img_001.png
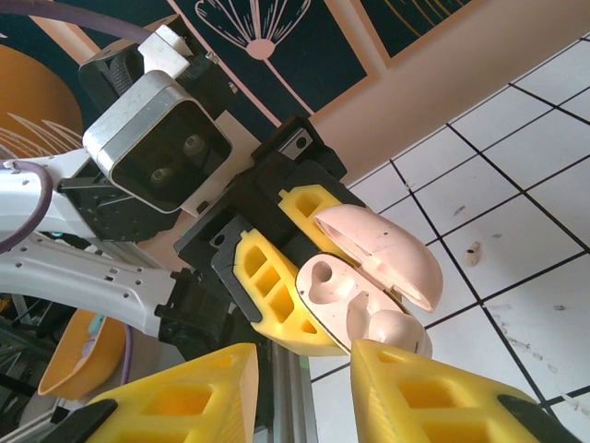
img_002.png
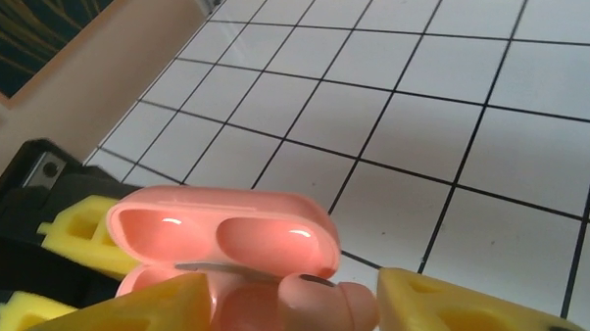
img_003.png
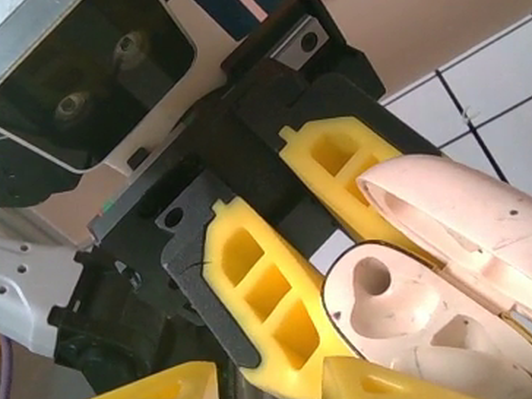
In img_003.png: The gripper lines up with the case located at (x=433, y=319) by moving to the right.
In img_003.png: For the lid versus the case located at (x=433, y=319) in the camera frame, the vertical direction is up.
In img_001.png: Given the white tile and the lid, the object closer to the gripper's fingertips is the lid.
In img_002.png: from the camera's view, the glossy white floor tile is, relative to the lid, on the right.
